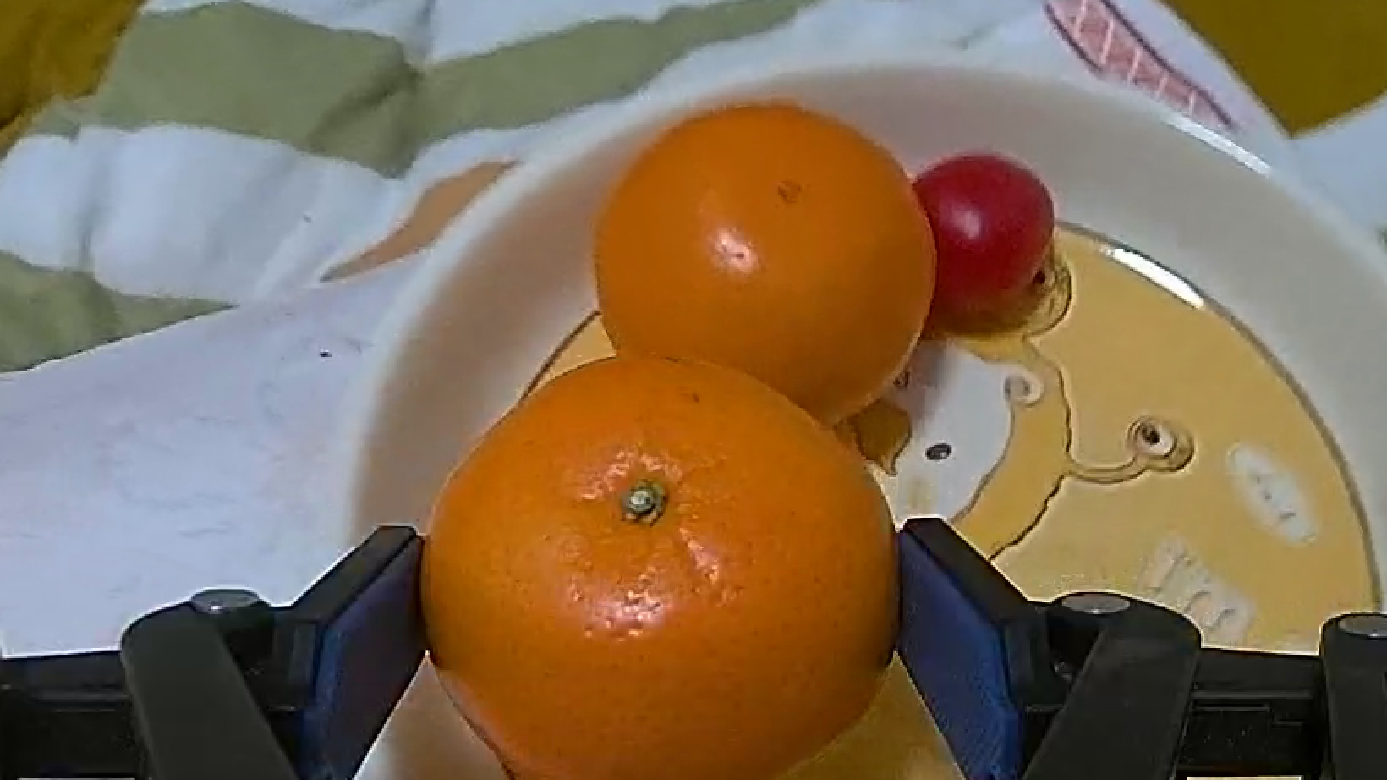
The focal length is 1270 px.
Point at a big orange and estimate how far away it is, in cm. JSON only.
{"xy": [658, 577], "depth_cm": 12.9}
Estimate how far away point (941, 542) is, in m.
0.138
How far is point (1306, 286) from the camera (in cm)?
22.6
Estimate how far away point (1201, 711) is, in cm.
9.5
